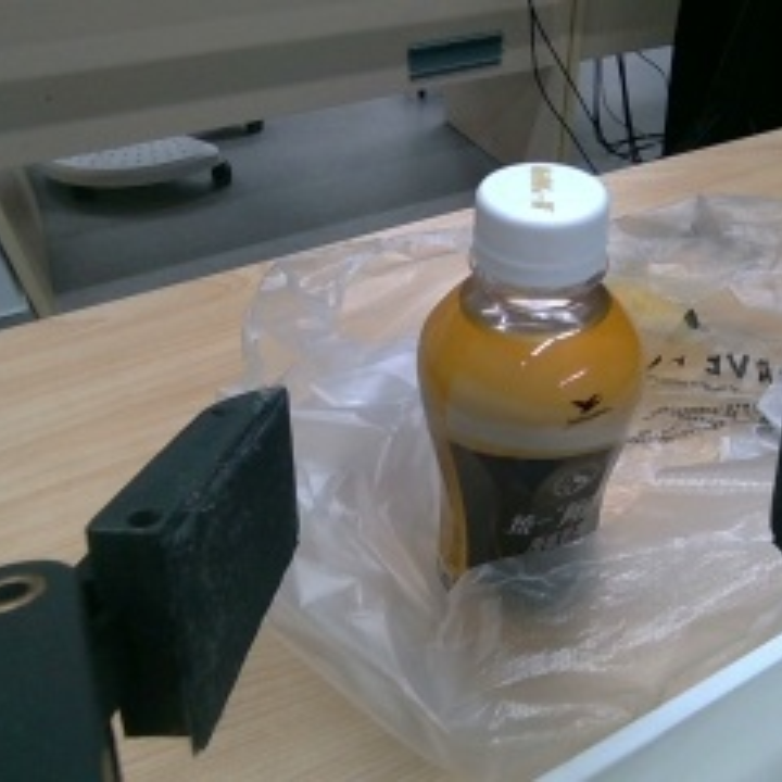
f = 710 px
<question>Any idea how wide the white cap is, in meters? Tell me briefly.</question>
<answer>About 0.028 m across.</answer>
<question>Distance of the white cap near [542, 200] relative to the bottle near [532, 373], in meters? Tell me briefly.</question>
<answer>approx 0.038 m</answer>
